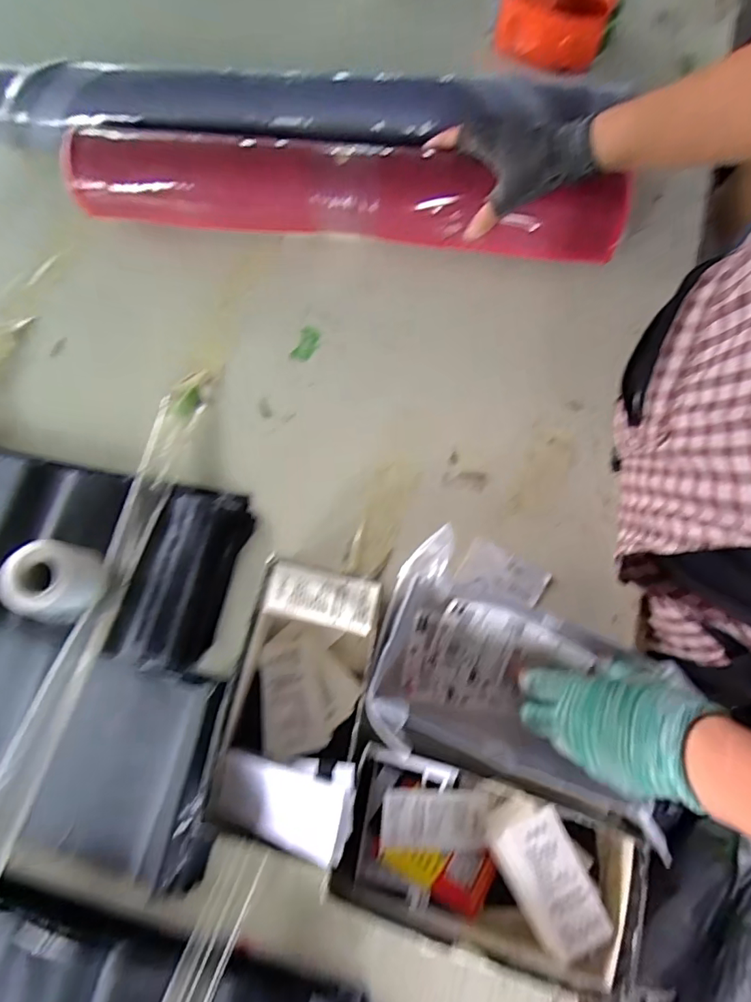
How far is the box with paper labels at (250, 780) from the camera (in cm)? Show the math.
Edge pixels: (333, 572), (273, 848)
Physical size ≈ 23.1 cm
Apparent size = √((333 − 273)² + (848 − 572)²) = 282 px
Focal length ≈ 490 px
Distance from the camera = focal length × physical size ÷ apparent size = 490 × 23.1 ÷ 282 = 40.1 cm
